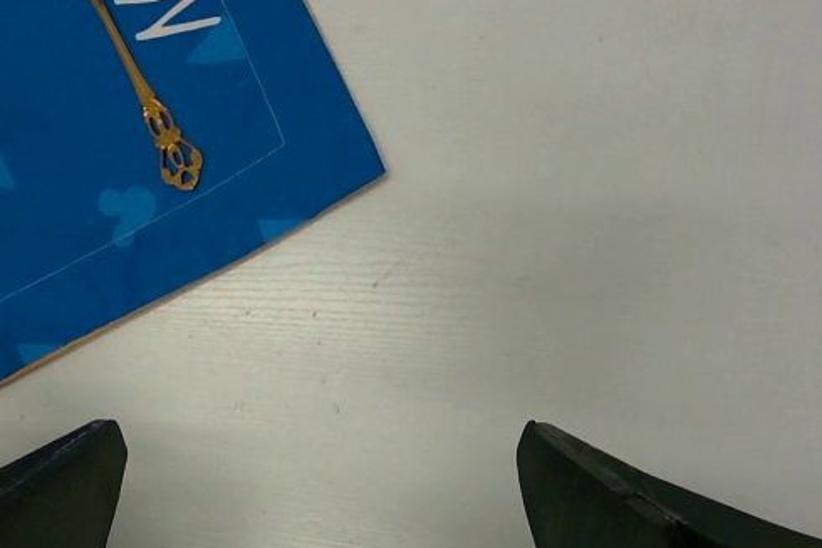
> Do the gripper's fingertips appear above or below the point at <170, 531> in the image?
above
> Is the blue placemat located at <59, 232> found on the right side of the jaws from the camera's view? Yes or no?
no
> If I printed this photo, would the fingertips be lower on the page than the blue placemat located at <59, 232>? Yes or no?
yes
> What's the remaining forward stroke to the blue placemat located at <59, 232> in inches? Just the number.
8.3
